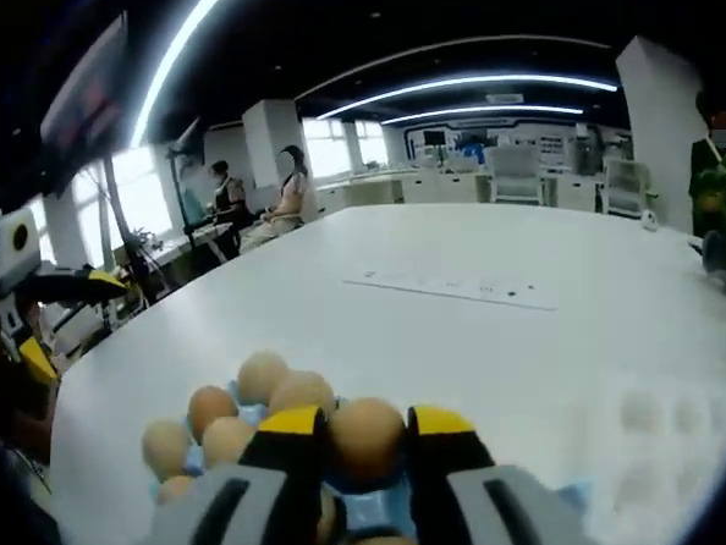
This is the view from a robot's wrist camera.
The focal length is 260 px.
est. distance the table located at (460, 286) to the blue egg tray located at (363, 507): 264 mm
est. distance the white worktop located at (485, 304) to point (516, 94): 6210 mm
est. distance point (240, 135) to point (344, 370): 5282 mm
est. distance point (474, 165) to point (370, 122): 4500 mm
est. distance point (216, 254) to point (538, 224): 2098 mm
